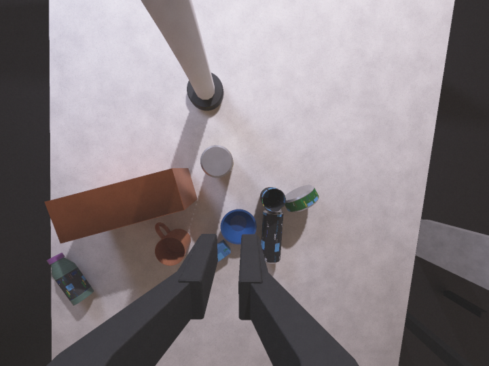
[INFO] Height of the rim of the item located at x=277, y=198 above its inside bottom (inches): 2.7
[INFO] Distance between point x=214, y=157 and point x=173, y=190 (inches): 4.1
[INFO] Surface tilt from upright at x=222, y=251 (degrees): 89
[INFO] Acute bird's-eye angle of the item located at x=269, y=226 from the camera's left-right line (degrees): 87
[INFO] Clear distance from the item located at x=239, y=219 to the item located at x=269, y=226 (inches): 0.7
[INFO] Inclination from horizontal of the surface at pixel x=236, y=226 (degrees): 1
